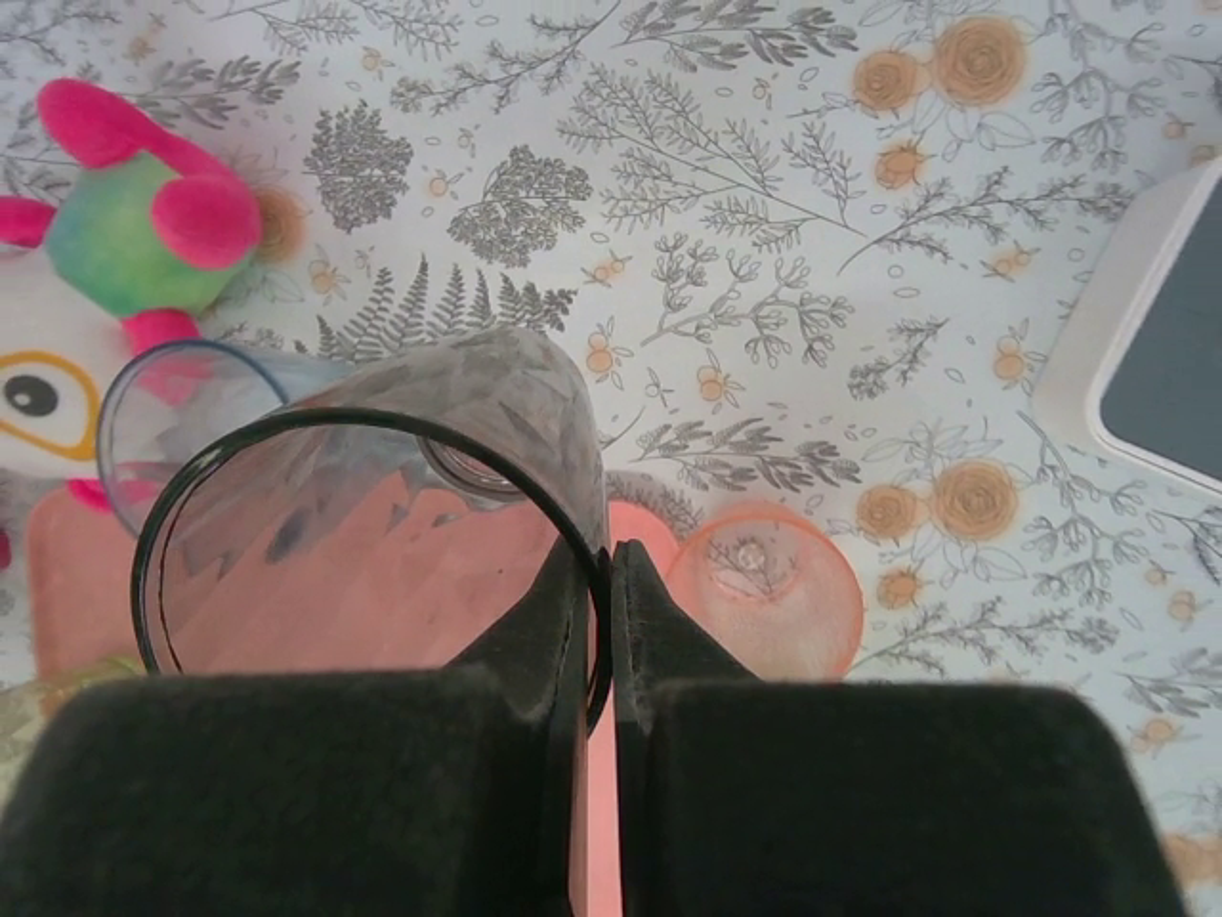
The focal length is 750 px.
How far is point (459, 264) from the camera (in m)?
0.39
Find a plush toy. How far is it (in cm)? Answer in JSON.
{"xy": [117, 276], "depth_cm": 34.7}
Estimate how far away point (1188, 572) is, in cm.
34.9
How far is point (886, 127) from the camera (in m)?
0.35
